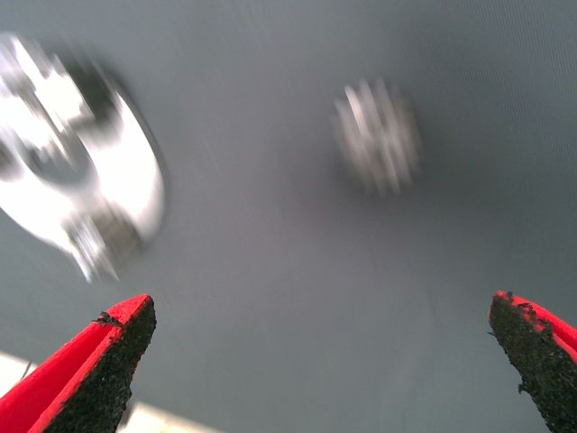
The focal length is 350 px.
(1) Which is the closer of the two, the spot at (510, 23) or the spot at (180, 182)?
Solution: Closer: the spot at (510, 23)
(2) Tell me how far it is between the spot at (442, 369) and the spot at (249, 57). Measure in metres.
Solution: It's about 0.267 m.
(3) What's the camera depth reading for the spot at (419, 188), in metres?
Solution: That's 0.210 m.
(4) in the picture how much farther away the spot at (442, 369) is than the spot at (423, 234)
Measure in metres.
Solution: I'd say 0.048 m.
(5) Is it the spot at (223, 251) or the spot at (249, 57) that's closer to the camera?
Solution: The spot at (249, 57).
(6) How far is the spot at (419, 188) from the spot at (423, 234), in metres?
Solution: They're about 0.034 m apart.
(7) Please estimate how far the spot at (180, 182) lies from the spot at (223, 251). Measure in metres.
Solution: It's about 0.057 m.
